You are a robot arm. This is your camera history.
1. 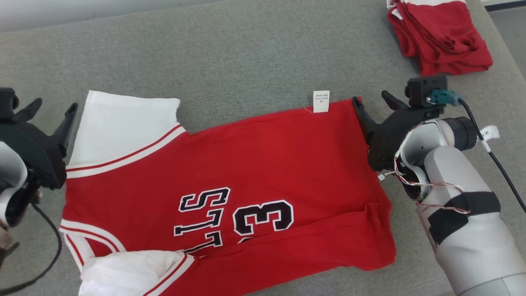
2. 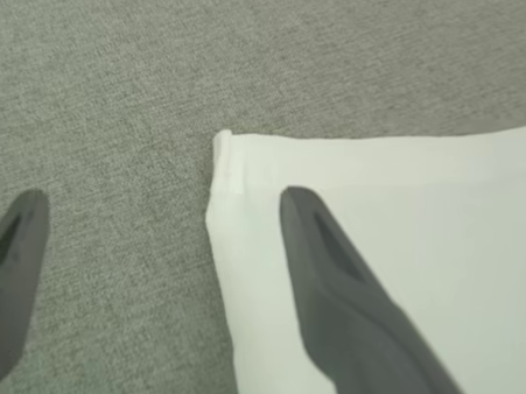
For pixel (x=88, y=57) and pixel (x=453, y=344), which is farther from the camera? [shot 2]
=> Pixel (x=88, y=57)
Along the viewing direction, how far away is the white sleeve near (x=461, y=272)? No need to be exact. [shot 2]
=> 17 centimeters
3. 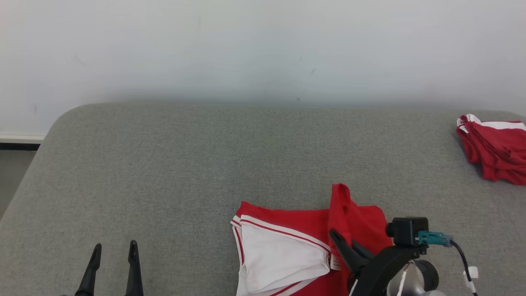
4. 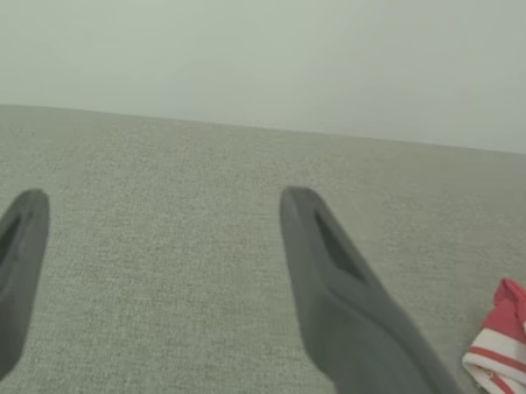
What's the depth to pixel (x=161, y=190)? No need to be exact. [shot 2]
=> 17 centimeters
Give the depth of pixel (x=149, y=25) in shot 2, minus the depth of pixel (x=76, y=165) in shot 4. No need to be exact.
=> -19 centimeters
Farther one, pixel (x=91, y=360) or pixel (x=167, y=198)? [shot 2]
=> Pixel (x=167, y=198)
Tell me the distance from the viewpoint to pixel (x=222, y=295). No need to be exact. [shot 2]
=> 15 centimeters
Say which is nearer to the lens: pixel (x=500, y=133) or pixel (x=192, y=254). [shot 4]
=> Pixel (x=192, y=254)
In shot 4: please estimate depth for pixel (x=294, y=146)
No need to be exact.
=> 47 centimeters
